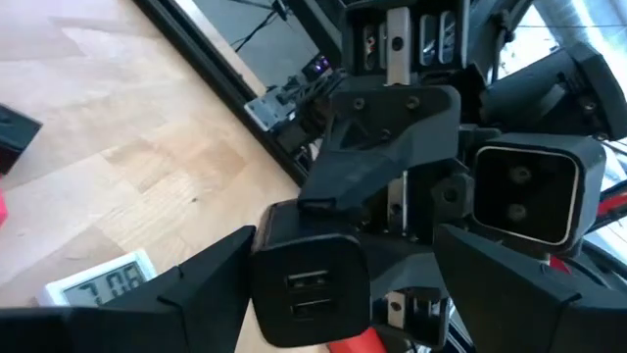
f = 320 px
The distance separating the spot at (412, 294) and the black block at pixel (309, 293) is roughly 9.7cm.
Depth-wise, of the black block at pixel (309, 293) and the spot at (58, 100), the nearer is the black block at pixel (309, 293).
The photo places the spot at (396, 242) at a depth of 15.0cm.
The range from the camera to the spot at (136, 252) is 22.2cm.
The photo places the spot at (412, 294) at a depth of 16.3cm.
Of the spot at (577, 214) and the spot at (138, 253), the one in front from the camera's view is the spot at (577, 214).
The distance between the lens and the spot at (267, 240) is 8.7cm.
